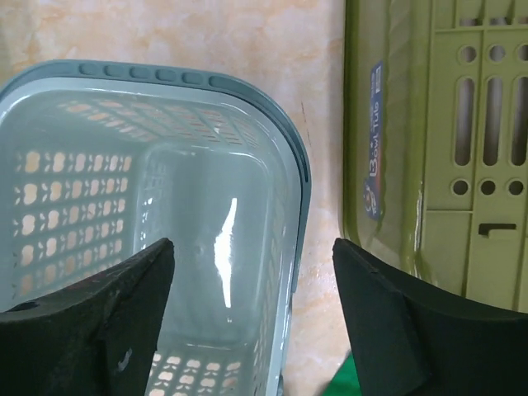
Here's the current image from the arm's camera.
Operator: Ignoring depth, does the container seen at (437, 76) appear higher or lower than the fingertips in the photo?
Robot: higher
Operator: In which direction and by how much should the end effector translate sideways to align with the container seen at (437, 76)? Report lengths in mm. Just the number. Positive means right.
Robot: 106
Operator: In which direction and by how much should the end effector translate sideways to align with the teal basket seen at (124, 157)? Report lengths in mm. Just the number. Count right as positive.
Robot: -137
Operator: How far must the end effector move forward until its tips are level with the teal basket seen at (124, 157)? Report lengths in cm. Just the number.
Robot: 16.3
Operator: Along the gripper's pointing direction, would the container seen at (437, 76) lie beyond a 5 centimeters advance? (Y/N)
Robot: Y
